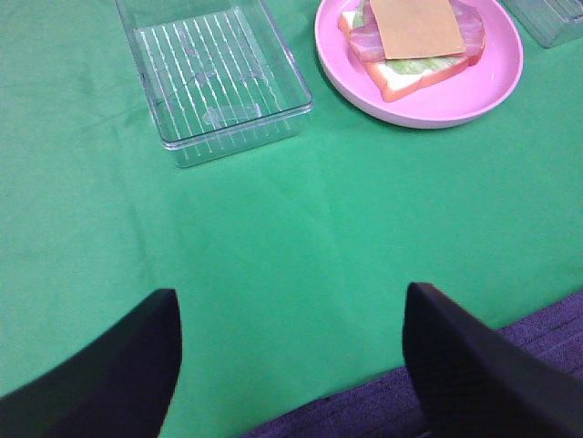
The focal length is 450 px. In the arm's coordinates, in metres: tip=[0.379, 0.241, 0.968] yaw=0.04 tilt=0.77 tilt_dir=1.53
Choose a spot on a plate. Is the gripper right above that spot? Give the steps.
Plate: pixel (456, 100)
Going straight down, the gripper lands at: (258, 364)
Offset right in the picture ≈ 0.192 m
Offset up in the picture ≈ 0.252 m
Picture right, in the arm's axes = (cos(yaw), sin(yaw)) = (cos(0.04), sin(0.04)) = (0.999, 0.040)
Picture up, in the arm's axes = (-sin(yaw), cos(yaw)) = (-0.040, 0.999)
Move = offset right × picture right + offset up × picture up = 0.192 × (0.999, 0.040) + 0.252 × (-0.040, 0.999) = (0.182, 0.259) m
New position = tip + move = (0.379, 0.241) + (0.182, 0.259) = (0.561, 0.500) m
Length of the move = √(0.182² + 0.259²) = 0.317 m
Lined up (within 0.02 m)? 0.317 ≥ 0.02, so no
